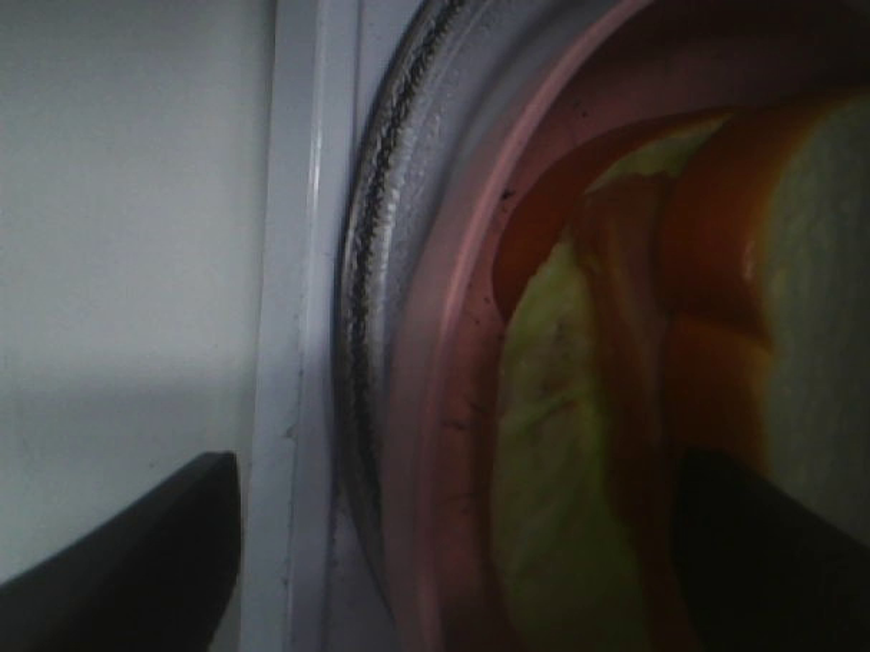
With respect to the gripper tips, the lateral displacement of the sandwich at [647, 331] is 1.5 inches right.
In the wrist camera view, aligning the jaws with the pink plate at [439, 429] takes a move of 0.1 inches left and 0.6 inches up.
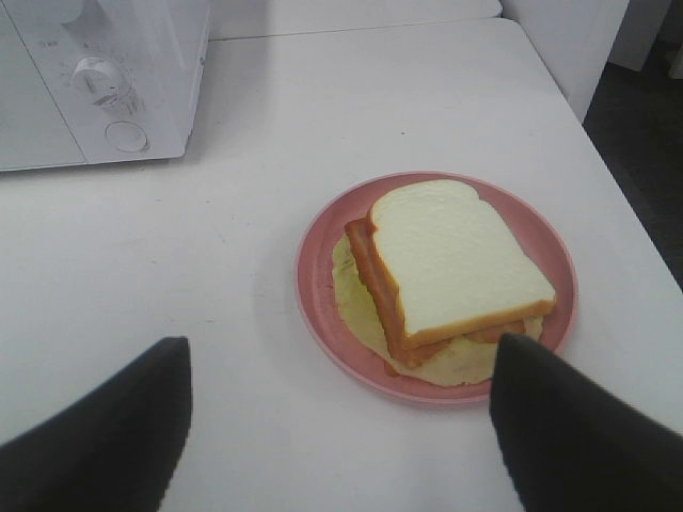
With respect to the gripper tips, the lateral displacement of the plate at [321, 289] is 0.4 inches left.
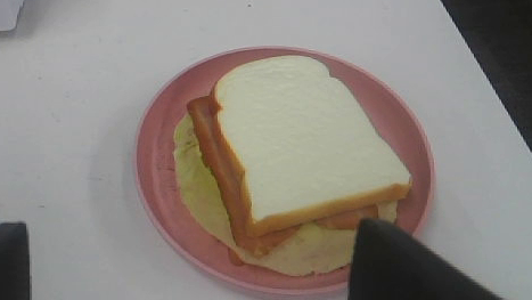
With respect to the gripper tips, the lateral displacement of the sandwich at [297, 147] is 3.0 inches right.
